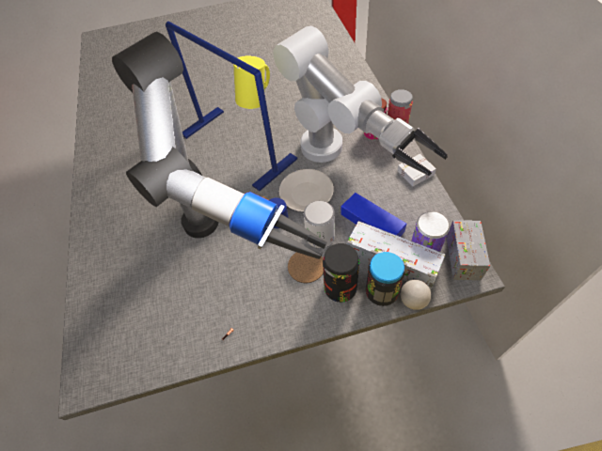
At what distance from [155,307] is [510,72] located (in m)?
1.119

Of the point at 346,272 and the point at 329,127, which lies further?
the point at 329,127

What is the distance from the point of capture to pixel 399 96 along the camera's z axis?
44.89 inches

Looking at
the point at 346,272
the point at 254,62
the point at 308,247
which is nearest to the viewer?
the point at 308,247

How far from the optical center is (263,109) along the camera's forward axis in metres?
1.007

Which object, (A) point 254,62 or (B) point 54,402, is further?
(B) point 54,402

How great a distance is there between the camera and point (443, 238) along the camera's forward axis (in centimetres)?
93.6

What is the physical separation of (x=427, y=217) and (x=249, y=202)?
19.07 inches

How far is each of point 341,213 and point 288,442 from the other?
959mm

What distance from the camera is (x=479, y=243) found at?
95.0 cm

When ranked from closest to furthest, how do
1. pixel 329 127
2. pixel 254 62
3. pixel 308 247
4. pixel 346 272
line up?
pixel 308 247
pixel 346 272
pixel 254 62
pixel 329 127

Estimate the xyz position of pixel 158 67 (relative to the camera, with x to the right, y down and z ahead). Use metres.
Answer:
(-0.217, -0.242, 0.630)

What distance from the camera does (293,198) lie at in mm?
1148

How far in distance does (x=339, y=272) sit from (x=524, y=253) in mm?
753

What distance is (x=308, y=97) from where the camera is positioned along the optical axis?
1.078m

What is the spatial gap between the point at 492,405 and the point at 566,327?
47.7 centimetres

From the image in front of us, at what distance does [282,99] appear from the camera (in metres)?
1.395

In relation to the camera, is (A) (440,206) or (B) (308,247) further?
(A) (440,206)

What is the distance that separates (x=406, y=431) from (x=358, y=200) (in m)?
0.973

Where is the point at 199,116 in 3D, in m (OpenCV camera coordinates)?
(-0.322, -0.349, 1.315)

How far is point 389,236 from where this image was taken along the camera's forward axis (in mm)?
981

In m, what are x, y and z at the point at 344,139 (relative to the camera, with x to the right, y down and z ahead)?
(0.134, -0.264, 1.268)

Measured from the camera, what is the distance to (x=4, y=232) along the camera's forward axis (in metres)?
2.190
